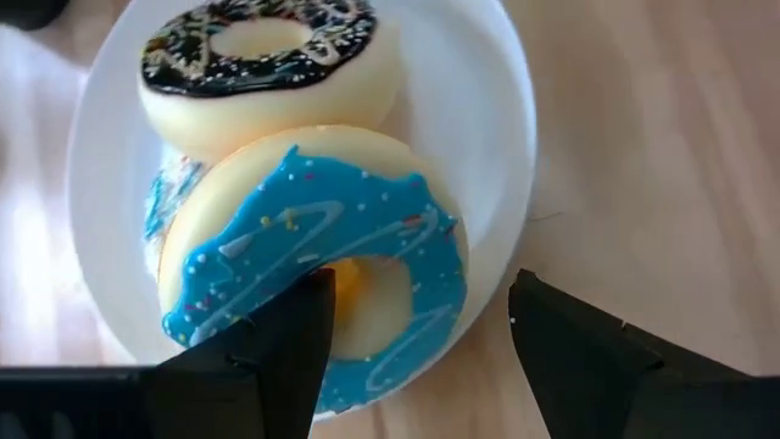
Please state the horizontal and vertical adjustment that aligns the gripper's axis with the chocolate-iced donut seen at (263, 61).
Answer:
4.3cm to the left and 6.0cm up
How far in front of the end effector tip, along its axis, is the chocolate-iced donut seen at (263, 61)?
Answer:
1.1cm
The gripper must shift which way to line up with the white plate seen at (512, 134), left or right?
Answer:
right
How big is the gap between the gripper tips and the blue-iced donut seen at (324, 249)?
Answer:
3.6cm
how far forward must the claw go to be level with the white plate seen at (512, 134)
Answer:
4.2cm
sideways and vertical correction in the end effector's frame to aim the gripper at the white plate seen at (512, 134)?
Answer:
3.1cm to the right and 3.8cm up
